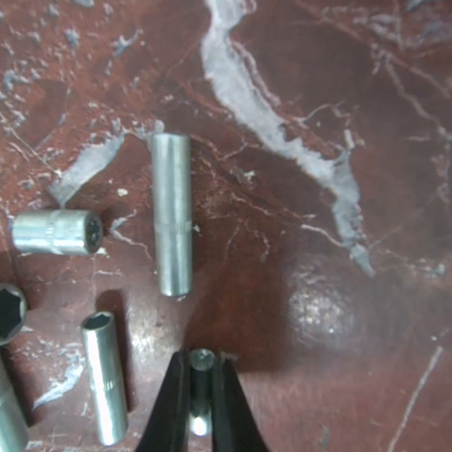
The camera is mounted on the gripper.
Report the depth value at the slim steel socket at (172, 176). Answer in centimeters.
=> 7.8cm
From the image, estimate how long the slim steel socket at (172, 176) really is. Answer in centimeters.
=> 4.7cm
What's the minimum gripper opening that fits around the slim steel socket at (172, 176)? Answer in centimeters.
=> 1.2cm
